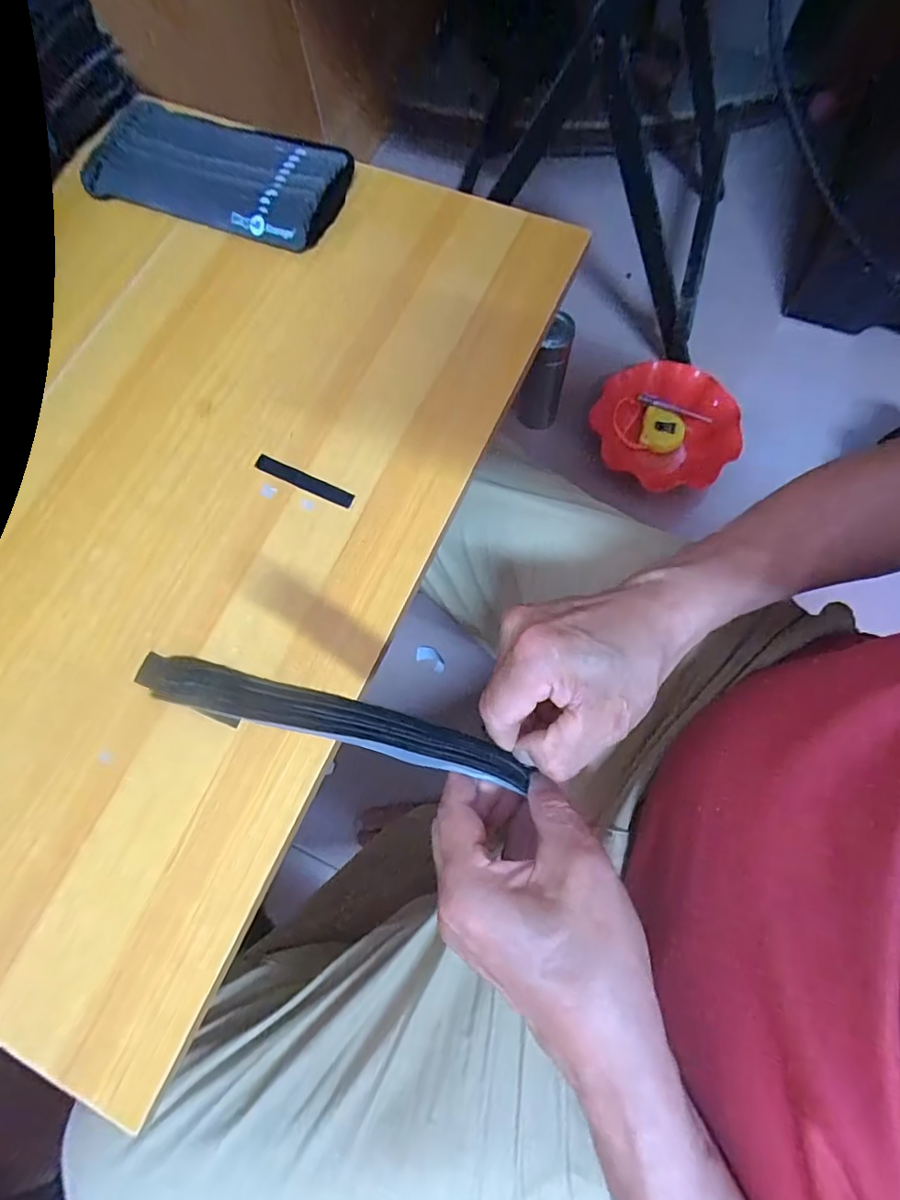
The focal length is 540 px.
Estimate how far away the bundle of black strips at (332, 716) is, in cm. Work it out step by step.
Endpoints: (138, 671), (532, 774)
Physical size ≈ 17.9 cm
Size in the image = √((532 - 138)² + (774 - 671)²) = 407 px
Distance = focal length × physical size / size in the image = 540 × 17.9 / 407 = 23.7 cm
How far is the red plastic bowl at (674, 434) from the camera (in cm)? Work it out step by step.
Endpoints: (589, 426), (742, 426)
Physical size ≈ 24.5 cm
Size in the image = 742 - 589 = 153 px
Distance = focal length × physical size / size in the image = 540 × 24.5 / 153 = 86.5 cm
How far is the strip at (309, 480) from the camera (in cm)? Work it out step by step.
Endpoints: (255, 460), (352, 503)
Physical size ≈ 6.8 cm
Size in the image = √((352 - 255)² + (503 - 460)²) = 106 px
Distance = focal length × physical size / size in the image = 540 × 6.8 / 106 = 34.6 cm
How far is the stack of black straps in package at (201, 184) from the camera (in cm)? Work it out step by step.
Endpoints: (97, 142), (341, 207)
Physical size ≈ 19.3 cm
Size in the image = √((341 - 97)² + (207 - 142)²) = 253 px
Distance = focal length × physical size / size in the image = 540 × 19.3 / 253 = 41.2 cm
